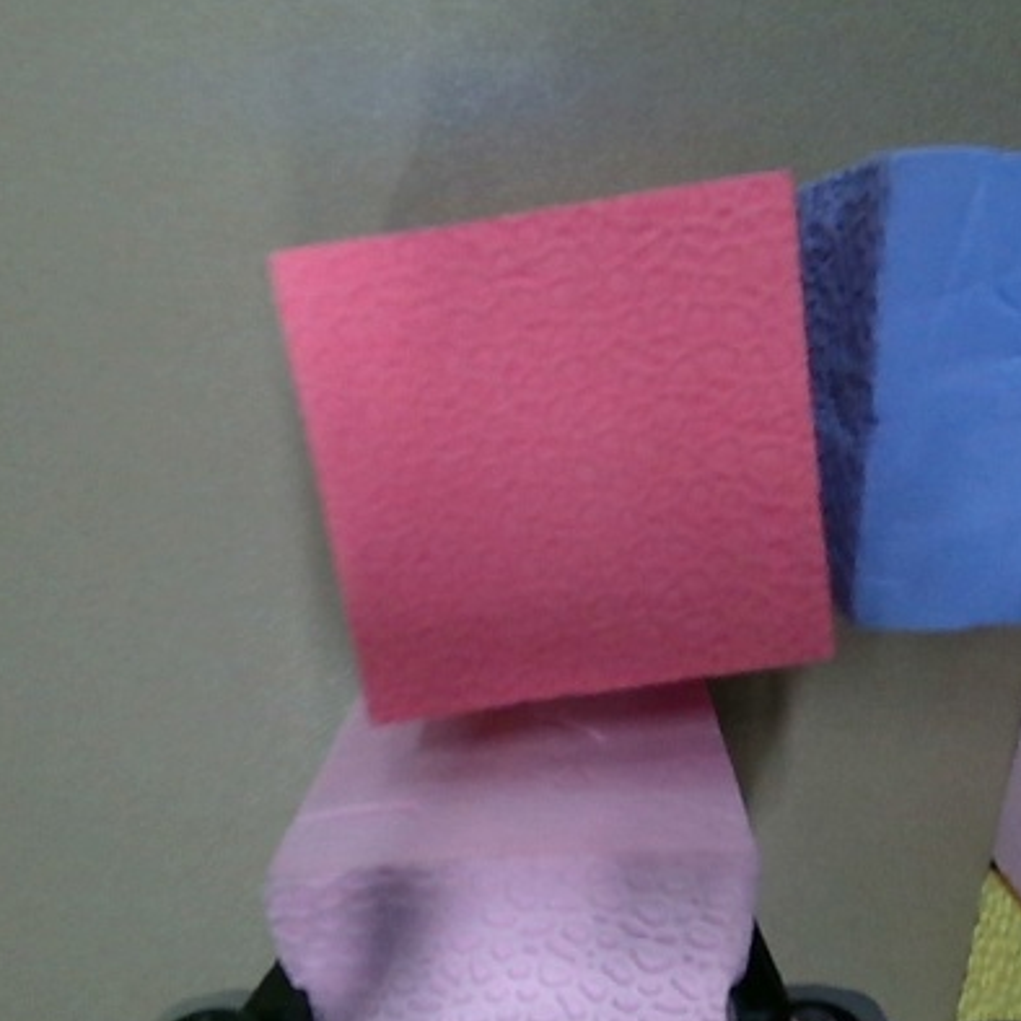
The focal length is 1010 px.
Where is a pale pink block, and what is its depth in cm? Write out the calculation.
Location: (511, 892)
Edges: (276, 939), (750, 928)
Span in pixels = √((750 − 276)² + (939 − 928)²) = 474 px
True span ≈ 5.7 cm
Depth = focal length × true span ÷ span in pixels = 1010 × 5.7 ÷ 474 = 12.1 cm
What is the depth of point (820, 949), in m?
0.208
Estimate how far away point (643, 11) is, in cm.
16.1
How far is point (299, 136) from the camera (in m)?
0.165
